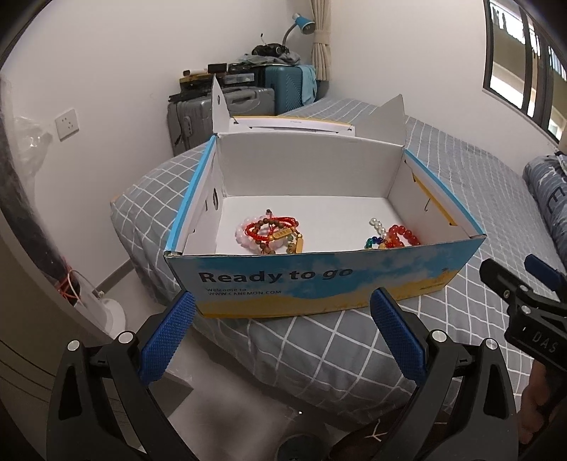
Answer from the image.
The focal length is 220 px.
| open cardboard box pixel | (319, 280) |
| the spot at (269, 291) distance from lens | 18.5 cm. |
